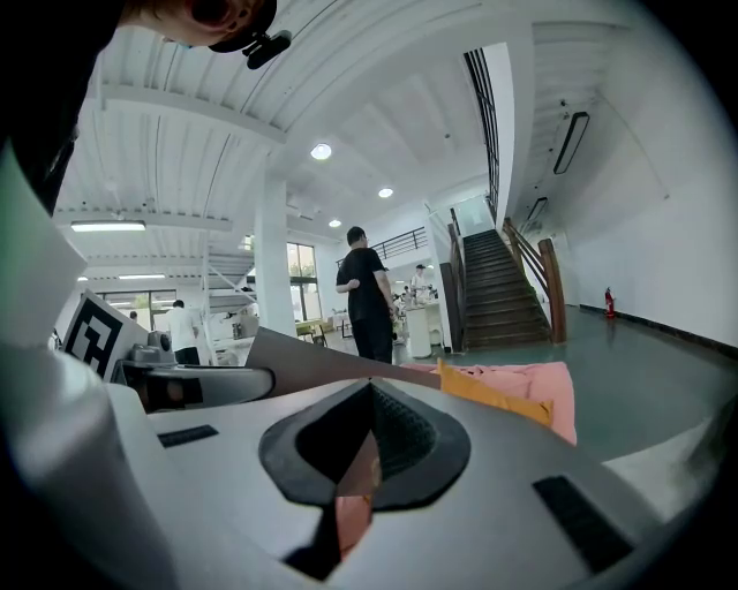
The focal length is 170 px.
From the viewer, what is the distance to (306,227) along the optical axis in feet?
23.373

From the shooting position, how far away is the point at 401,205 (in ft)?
23.676

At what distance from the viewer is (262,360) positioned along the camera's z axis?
144mm

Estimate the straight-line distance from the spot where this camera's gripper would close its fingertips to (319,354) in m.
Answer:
0.068

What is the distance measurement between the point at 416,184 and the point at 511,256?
14.954 ft

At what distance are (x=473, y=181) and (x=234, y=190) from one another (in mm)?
7333

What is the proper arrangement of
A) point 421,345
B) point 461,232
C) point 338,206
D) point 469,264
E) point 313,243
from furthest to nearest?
point 313,243 > point 338,206 > point 461,232 > point 469,264 > point 421,345

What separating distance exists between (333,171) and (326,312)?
17.842ft

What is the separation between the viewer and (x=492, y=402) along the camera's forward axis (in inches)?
14.53

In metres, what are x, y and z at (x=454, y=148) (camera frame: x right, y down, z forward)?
(2.689, -4.772, 4.310)

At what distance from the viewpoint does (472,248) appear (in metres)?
4.725

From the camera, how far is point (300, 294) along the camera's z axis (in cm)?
737.0

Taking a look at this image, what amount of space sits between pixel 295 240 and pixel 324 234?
139.4 centimetres

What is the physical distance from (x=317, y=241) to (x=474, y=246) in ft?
21.687

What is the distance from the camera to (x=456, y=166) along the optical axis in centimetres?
512.6

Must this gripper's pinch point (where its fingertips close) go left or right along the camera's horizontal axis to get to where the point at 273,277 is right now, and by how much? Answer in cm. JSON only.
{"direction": "left", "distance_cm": 83.8}

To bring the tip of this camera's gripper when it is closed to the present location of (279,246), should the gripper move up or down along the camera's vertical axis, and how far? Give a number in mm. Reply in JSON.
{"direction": "up", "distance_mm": 518}

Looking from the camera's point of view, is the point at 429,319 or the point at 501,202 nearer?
the point at 429,319

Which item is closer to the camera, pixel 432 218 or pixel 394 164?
pixel 432 218

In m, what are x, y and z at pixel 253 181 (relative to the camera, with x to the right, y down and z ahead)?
(-1.490, -1.453, 1.731)

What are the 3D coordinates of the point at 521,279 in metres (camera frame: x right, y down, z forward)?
(2.883, -0.324, 2.742)

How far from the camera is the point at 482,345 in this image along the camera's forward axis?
222.7 cm

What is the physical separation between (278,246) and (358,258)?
2.459ft

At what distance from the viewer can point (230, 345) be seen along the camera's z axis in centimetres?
122.7

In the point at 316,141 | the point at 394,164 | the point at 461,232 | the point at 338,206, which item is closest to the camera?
the point at 316,141

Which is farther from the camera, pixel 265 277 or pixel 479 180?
pixel 479 180

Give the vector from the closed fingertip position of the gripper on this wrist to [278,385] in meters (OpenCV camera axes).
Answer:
(-0.077, 0.028, 0.031)
